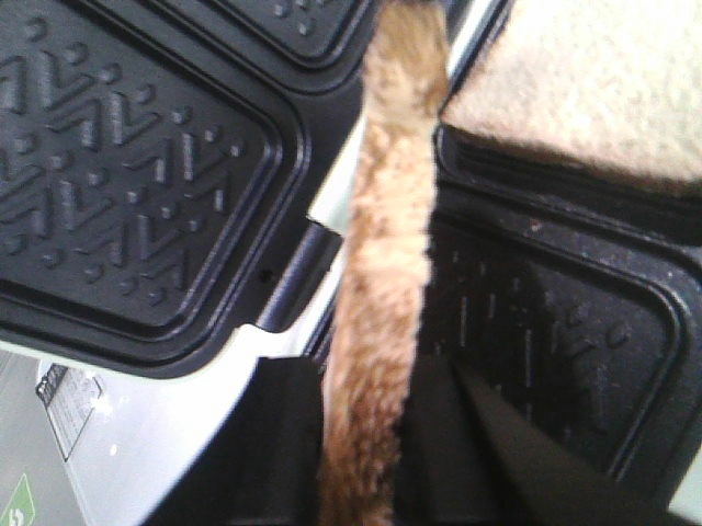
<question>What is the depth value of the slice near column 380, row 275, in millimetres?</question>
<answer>~95 mm</answer>
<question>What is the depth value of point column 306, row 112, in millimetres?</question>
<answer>~224 mm</answer>
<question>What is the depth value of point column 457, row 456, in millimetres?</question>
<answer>~81 mm</answer>
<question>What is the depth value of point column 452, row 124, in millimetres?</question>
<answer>~195 mm</answer>
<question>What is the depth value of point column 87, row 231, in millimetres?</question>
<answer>~197 mm</answer>
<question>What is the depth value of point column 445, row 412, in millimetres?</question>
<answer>~91 mm</answer>
